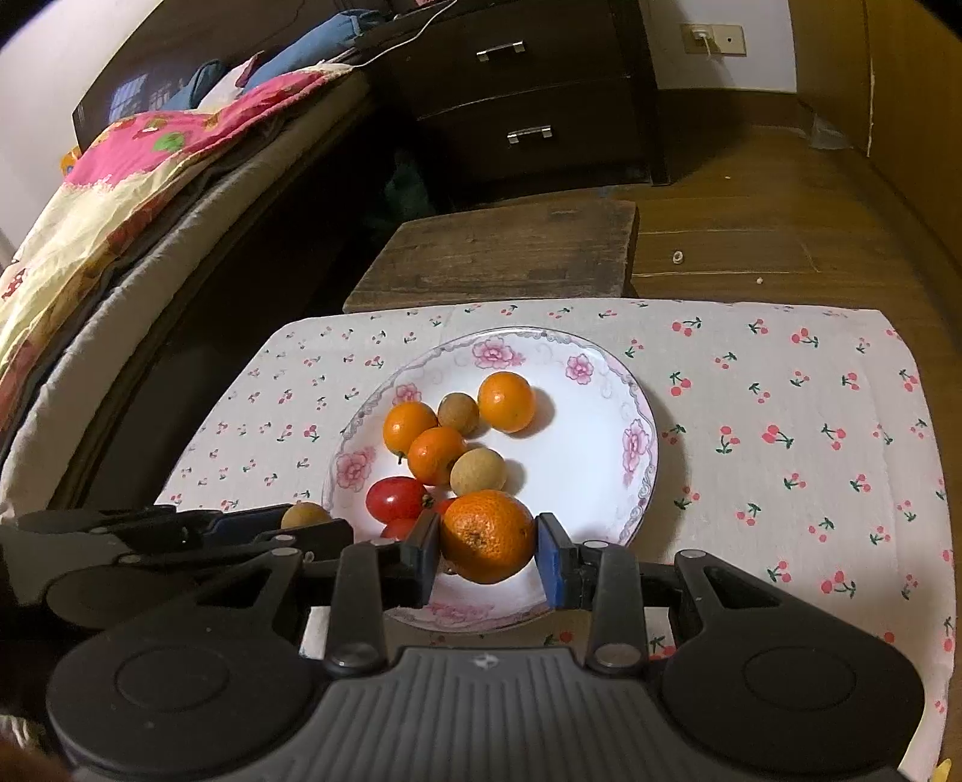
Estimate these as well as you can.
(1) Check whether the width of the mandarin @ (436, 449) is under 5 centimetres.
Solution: yes
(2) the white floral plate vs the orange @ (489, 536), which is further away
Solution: the white floral plate
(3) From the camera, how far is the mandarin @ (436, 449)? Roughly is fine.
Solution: 24 centimetres
